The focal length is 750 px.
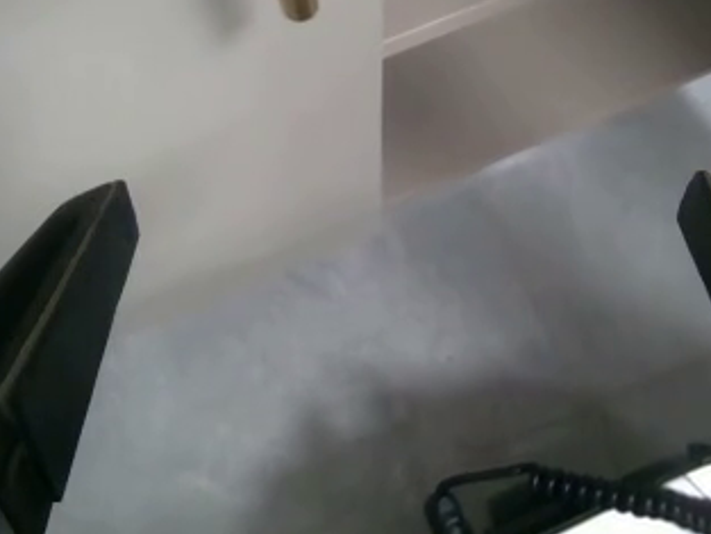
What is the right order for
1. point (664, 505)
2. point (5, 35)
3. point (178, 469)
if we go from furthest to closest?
1. point (178, 469)
2. point (664, 505)
3. point (5, 35)

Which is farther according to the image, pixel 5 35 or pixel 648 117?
pixel 648 117

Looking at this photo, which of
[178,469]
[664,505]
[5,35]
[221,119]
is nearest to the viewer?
[5,35]

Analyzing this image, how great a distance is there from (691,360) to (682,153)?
19.4 centimetres

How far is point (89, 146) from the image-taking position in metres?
0.27

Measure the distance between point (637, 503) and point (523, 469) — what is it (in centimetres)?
7.3

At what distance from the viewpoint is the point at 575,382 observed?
677mm

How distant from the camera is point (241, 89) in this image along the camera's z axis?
0.27m

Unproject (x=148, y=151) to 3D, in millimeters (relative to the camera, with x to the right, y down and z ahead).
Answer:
(-81, -45, 288)

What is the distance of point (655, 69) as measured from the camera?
0.60 metres

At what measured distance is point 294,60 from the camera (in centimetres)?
25.6

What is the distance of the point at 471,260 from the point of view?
685 mm

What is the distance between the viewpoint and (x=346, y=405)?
670mm

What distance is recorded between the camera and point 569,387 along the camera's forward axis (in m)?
0.68

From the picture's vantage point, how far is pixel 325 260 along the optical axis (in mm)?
685

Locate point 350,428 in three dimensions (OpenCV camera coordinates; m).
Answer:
(-0.005, 0.143, 0.668)

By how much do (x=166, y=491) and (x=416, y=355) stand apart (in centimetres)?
25.0

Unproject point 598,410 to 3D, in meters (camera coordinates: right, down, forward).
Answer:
(0.220, 0.129, 0.677)

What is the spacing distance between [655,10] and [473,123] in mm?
182

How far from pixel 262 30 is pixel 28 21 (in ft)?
0.23

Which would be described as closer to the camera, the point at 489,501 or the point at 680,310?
the point at 489,501

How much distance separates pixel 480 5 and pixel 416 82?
260mm

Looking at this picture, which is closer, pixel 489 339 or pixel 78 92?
pixel 78 92
